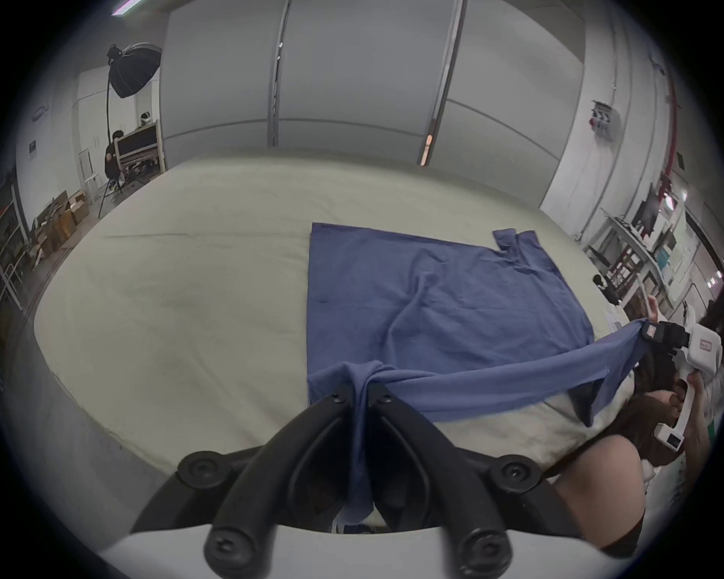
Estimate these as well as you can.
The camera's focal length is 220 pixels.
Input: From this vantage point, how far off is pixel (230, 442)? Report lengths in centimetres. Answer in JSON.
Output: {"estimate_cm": 13.7}
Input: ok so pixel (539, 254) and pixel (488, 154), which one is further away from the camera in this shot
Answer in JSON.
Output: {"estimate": "pixel (488, 154)"}
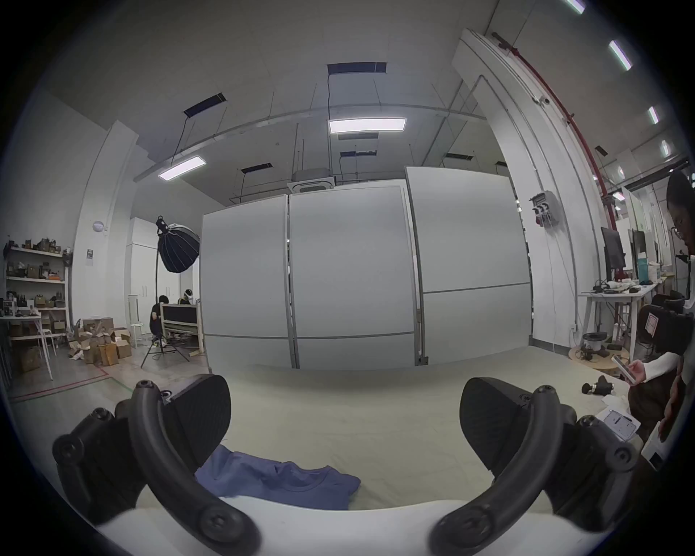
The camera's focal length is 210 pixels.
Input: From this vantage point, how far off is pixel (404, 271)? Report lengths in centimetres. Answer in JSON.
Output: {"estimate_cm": 156.0}
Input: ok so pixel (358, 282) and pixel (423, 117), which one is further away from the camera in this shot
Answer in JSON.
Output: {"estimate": "pixel (423, 117)"}
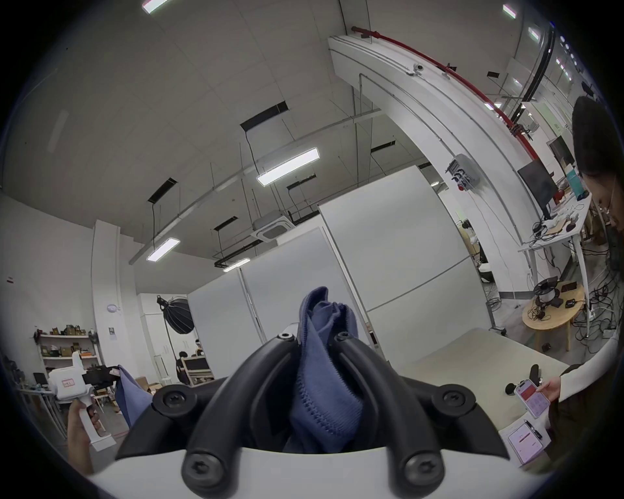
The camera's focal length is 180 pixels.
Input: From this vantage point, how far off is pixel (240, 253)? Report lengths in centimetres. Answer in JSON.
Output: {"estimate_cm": 858.5}
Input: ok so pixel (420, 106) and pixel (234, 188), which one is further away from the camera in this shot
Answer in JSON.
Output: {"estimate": "pixel (234, 188)"}
